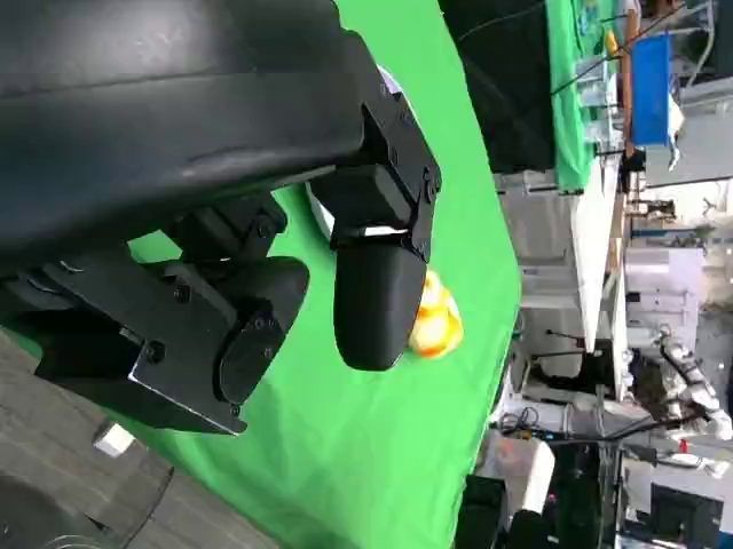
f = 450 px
1. I'd like to know which is nearer the camera: point [459, 39] or point [460, 345].
A. point [459, 39]
B. point [460, 345]
B. point [460, 345]
2. Estimate the distance from the camera to point [259, 443].
A. 32.8cm
B. 15.5cm
A. 32.8cm
3. How far back from the lens is point [489, 61]?
A. 58.1cm
B. 97.5cm
C. 34.6cm
D. 20.6cm
B. 97.5cm
4. Camera-to-point [7, 434] range?
A. 49.5cm
B. 86.0cm
B. 86.0cm
5. I want to know how far point [88, 462] is from the camera.
A. 209.1cm
B. 97.4cm
C. 45.4cm
D. 448.9cm
B. 97.4cm
6. camera to point [535, 407] distance pls
A. 246.9cm
B. 419.8cm
C. 1213.0cm
D. 713.6cm
B. 419.8cm
